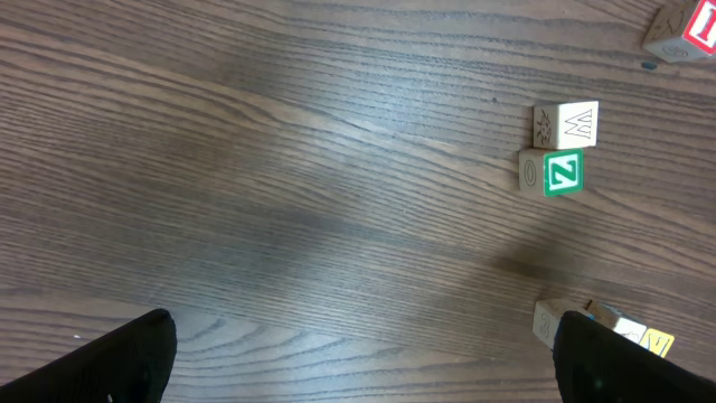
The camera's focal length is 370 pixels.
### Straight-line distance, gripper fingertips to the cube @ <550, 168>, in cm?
20.9

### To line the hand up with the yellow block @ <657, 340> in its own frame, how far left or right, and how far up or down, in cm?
24.5 right, 16.0 down

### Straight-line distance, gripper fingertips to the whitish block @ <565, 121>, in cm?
22.0

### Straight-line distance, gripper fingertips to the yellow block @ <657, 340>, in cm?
32.7

